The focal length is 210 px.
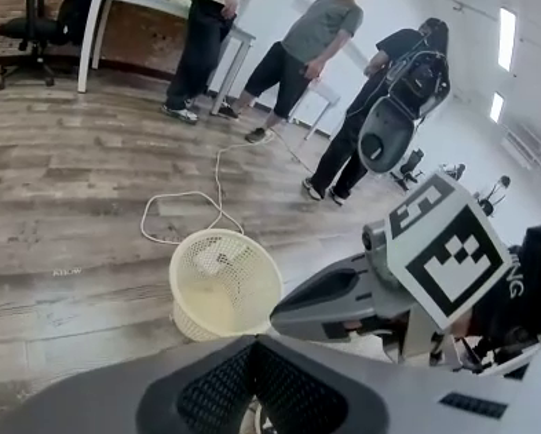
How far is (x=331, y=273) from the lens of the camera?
196 mm

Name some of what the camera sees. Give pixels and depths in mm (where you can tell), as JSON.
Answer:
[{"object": "office chair", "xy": [32, 26]}, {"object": "wastebasket", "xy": [223, 281], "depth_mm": 651}, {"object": "white cable", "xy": [185, 205]}]

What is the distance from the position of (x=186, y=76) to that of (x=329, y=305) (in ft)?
5.073

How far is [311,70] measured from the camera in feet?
4.162

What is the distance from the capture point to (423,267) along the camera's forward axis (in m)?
0.095

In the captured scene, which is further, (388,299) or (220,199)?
(220,199)

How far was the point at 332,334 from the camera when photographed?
14.8cm

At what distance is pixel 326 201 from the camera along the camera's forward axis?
166.4 centimetres

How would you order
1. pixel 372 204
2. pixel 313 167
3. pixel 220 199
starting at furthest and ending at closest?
pixel 372 204, pixel 313 167, pixel 220 199

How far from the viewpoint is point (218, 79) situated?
6.583 feet

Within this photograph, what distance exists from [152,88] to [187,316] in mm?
2003

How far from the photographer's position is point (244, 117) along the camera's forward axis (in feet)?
6.959

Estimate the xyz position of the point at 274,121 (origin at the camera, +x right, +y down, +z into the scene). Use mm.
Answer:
(41, -802, 1669)

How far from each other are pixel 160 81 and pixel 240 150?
1296 mm

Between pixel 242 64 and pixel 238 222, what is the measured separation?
1.958 m

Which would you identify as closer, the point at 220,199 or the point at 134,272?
the point at 134,272

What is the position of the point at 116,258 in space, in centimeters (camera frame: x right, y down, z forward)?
(-47.9, 12.3, 53.3)

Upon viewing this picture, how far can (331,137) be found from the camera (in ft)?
12.541
